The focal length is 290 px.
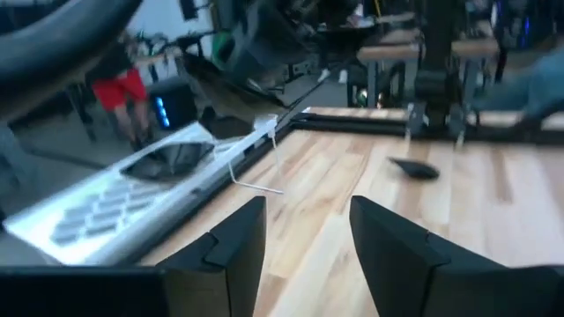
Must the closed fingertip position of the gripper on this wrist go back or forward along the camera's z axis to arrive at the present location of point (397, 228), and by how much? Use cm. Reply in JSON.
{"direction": "back", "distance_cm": 3.3}

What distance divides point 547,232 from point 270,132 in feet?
1.430

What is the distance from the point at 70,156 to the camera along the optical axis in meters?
3.225

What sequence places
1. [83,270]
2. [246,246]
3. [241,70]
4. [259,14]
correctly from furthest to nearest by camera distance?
[241,70], [259,14], [246,246], [83,270]

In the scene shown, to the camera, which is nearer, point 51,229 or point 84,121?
point 51,229

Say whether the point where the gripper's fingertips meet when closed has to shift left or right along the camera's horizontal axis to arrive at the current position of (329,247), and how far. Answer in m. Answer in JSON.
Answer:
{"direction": "right", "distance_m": 0.057}

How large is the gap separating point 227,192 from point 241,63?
1.221ft

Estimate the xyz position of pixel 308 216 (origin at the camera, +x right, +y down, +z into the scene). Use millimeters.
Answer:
(43, 94, 494)

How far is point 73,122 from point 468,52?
4.678 m

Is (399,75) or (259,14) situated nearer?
(259,14)

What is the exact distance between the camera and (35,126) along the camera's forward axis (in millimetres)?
3872

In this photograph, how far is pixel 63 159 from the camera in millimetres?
3143

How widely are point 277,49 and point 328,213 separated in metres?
0.306

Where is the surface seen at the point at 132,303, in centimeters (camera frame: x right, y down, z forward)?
(-1.9, 1.8, 3.6)

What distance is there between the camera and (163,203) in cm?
32.5

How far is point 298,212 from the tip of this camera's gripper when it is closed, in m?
0.405

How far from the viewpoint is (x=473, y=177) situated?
521mm

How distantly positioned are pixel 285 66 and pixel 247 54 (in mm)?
40

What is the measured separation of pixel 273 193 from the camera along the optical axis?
1.883 feet

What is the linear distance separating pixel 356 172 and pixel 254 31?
40.4 cm

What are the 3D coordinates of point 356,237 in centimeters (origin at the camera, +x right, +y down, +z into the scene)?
(2.5, 2.6, 10.0)

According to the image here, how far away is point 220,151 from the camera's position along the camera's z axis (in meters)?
0.423

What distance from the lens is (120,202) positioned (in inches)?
13.49

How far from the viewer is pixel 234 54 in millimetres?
275

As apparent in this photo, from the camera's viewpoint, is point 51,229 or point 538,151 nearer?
point 51,229

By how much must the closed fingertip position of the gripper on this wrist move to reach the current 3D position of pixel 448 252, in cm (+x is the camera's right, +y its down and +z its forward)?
(2.7, 0.1, -4.6)

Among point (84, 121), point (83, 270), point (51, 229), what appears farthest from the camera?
point (84, 121)
